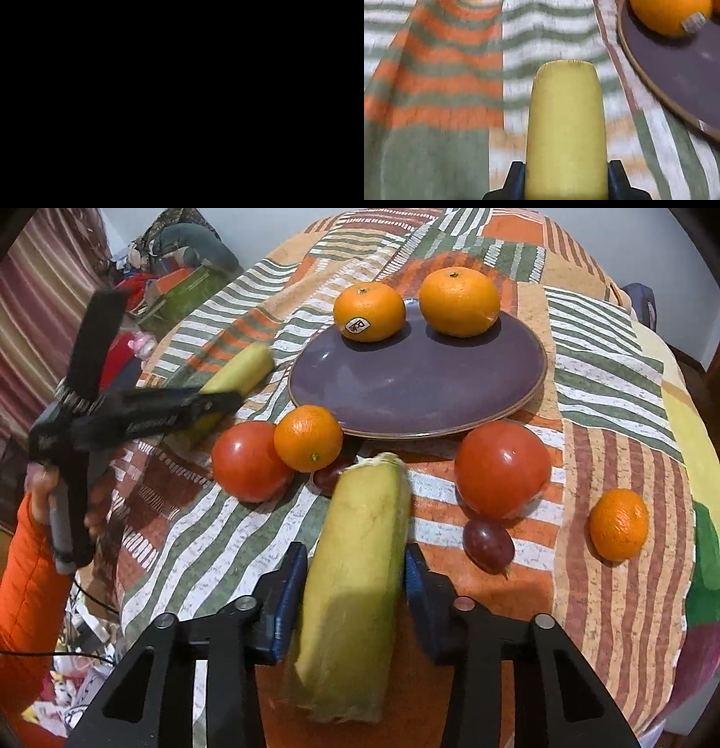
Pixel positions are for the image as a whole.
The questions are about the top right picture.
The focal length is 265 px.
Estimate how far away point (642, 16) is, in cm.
17.6
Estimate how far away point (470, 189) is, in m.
0.118
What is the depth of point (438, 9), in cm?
17.1
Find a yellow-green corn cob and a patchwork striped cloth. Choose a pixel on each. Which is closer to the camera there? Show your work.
Yellow-green corn cob: at (564, 150), depth ~ 10.5 cm
Patchwork striped cloth: at (429, 47), depth ~ 16.1 cm
Depths: 10.5 < 16.1
Closer to the camera: yellow-green corn cob
